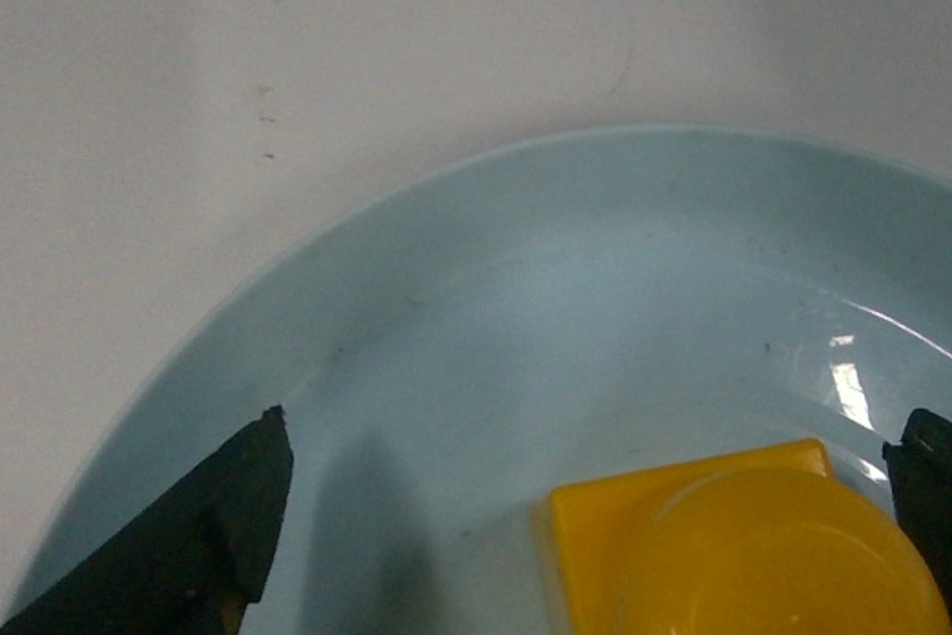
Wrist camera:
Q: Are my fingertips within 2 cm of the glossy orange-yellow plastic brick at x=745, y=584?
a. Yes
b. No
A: b. No
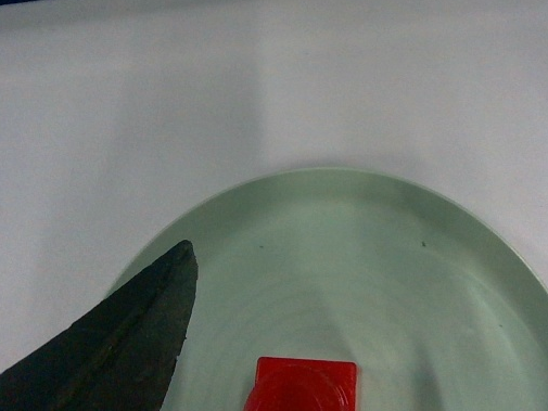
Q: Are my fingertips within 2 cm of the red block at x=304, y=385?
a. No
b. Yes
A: a. No
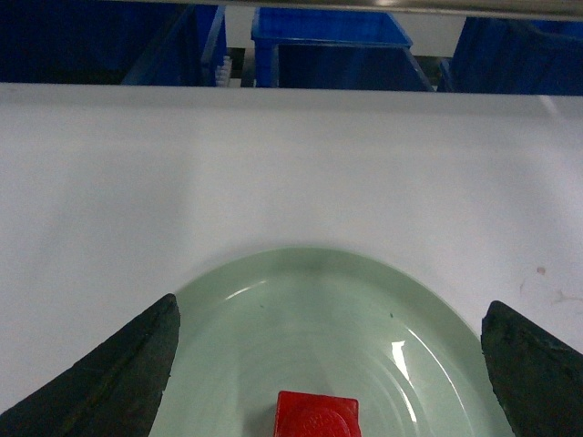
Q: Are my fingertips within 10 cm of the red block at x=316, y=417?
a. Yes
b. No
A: a. Yes
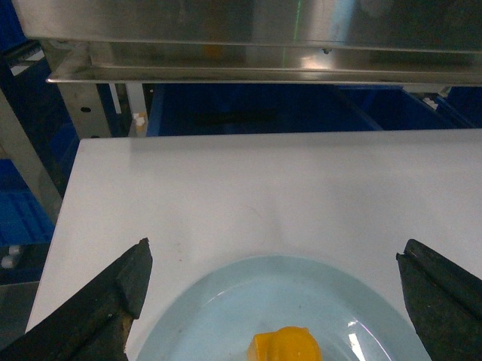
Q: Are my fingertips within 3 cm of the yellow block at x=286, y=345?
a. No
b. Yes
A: a. No
